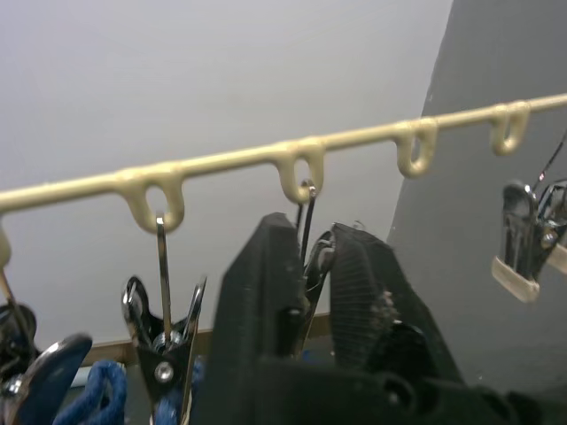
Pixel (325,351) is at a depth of 6.8 cm.
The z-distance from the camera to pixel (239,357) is 6.2 cm.
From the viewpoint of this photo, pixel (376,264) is 7.7 cm away.
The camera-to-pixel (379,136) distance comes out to 13.5 cm.
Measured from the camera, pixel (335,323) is 7.8 cm away.
